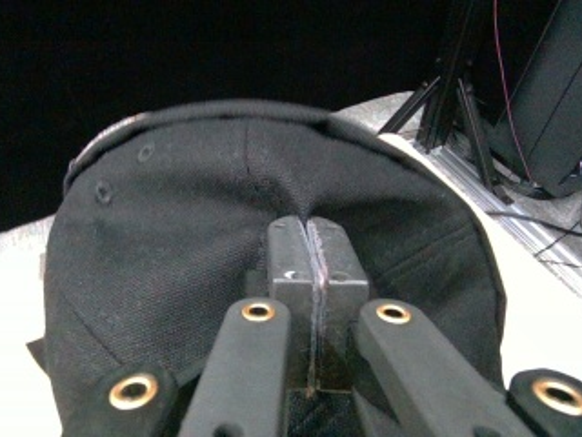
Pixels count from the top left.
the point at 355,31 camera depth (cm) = 116
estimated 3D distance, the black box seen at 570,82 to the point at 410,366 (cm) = 135
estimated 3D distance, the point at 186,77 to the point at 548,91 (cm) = 102
